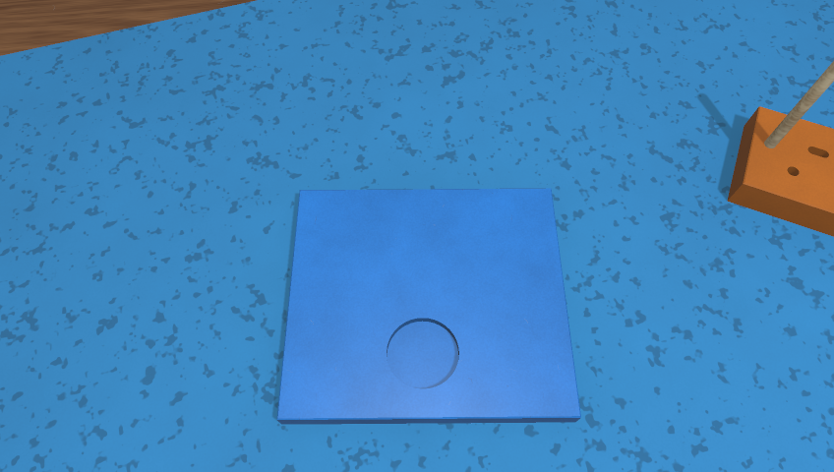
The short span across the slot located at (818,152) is 0.5 centimetres.
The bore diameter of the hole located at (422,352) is 2.9 centimetres.
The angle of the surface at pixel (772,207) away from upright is 0 deg.
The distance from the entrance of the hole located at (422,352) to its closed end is 0.4 centimetres.
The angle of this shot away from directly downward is 28 deg.
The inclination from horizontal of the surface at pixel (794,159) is 0 deg.
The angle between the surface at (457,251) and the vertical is 90 deg.
